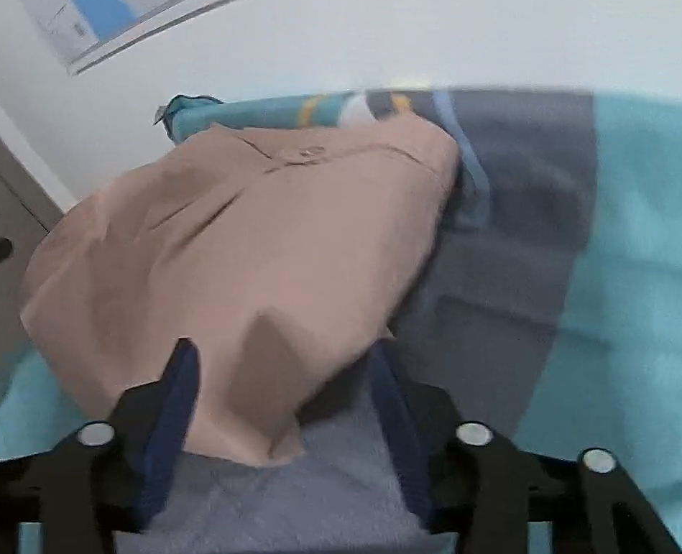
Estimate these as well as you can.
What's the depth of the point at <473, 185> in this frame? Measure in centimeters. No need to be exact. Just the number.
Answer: 25
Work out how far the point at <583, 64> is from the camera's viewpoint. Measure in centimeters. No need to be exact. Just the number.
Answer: 21
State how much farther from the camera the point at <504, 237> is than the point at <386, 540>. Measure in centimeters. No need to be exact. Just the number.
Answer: 7
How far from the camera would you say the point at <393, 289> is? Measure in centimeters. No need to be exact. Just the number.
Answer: 18
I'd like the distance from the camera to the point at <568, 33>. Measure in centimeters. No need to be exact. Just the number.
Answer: 20
